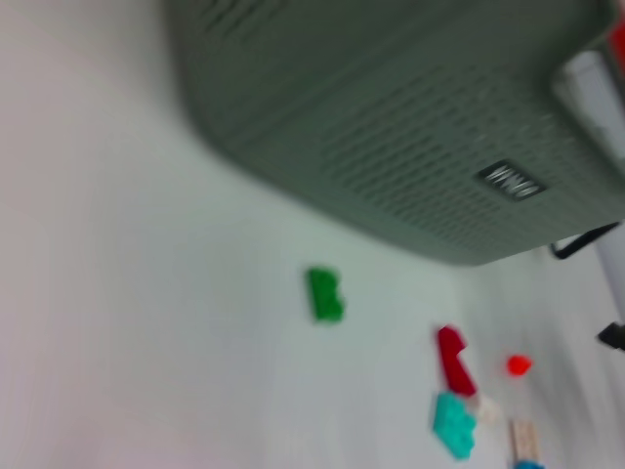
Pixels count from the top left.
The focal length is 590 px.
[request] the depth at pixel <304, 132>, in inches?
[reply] 11.5
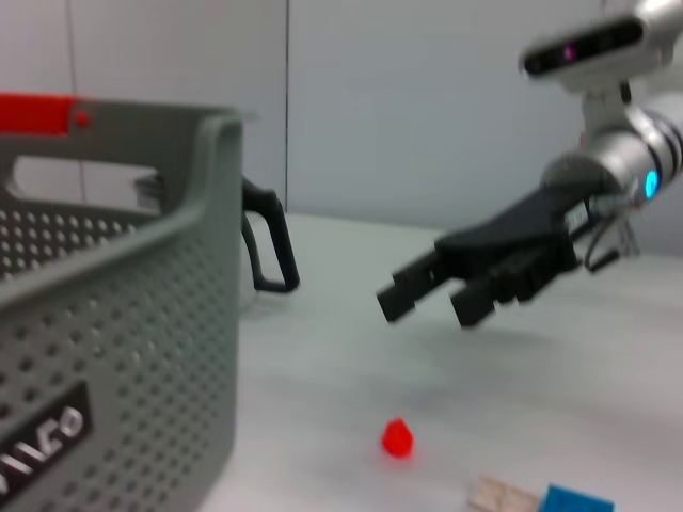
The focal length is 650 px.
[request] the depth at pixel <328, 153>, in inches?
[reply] 36.9
